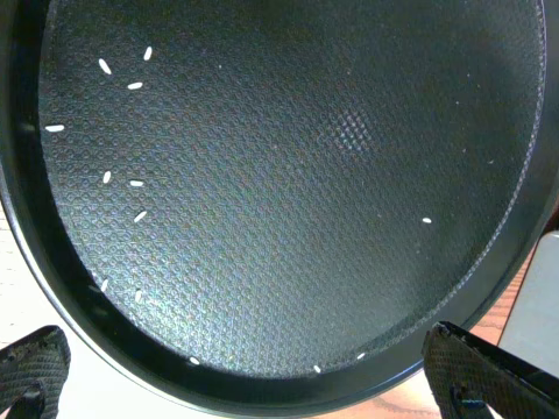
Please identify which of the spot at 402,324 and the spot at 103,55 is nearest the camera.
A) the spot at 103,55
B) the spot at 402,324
A
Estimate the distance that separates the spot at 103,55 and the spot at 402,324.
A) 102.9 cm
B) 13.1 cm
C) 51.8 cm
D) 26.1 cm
D
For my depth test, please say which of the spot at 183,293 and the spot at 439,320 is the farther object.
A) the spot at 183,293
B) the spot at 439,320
B
